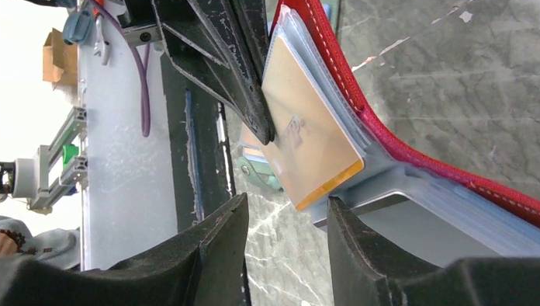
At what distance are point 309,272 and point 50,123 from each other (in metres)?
2.735

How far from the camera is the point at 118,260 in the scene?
1.933 feet

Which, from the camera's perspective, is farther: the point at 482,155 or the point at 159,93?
the point at 159,93

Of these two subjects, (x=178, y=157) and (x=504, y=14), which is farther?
(x=178, y=157)

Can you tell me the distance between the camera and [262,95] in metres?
0.150

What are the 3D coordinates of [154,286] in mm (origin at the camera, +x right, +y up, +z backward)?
(-19, -22, -56)

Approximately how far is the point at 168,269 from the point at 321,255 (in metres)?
0.217

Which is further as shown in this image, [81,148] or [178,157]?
[81,148]

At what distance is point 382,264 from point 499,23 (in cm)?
18.8

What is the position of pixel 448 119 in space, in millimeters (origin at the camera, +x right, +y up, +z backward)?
(113, 21, -204)

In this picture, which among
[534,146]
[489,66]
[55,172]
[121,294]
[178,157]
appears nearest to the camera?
[121,294]

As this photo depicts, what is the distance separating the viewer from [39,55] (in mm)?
2628

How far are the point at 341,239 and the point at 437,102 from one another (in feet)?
0.512

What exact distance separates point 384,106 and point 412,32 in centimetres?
5.4

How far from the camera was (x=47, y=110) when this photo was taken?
8.259ft

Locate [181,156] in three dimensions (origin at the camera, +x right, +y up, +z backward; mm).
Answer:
(-114, -5, -449)

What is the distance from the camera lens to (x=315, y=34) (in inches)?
4.37

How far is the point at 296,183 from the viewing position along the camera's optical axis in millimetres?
155

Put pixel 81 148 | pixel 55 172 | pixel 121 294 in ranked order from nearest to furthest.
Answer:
pixel 121 294
pixel 81 148
pixel 55 172

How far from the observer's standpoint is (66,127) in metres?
0.846

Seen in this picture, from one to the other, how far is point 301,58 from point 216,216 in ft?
0.199

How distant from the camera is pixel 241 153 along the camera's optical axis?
360 mm

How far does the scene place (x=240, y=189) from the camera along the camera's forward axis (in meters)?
0.358
